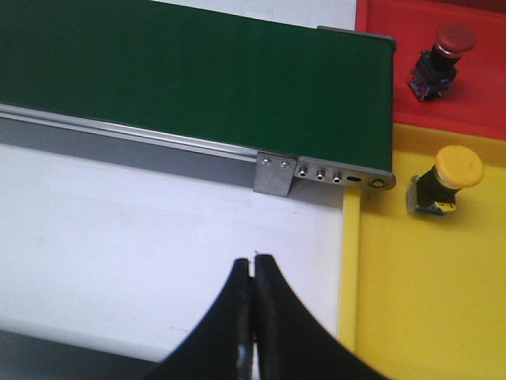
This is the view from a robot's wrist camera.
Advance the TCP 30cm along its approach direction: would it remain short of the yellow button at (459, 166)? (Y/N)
N
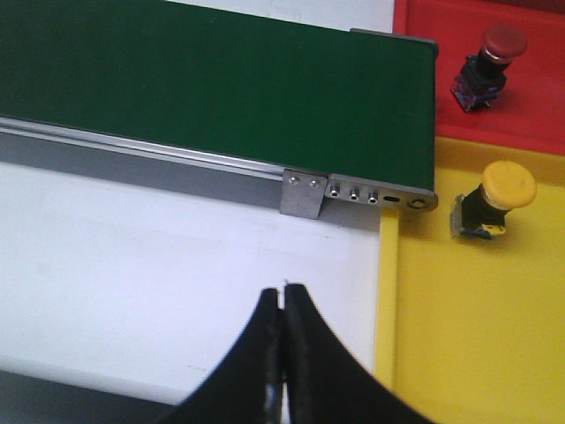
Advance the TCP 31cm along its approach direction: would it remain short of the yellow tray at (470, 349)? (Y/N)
N
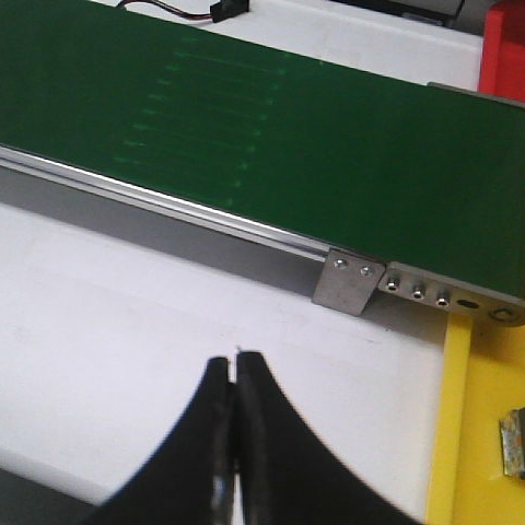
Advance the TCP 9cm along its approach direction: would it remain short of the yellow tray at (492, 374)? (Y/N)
Y
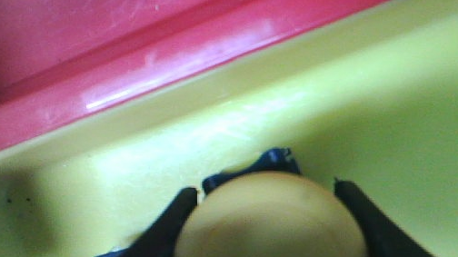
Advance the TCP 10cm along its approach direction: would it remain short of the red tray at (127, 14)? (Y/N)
N
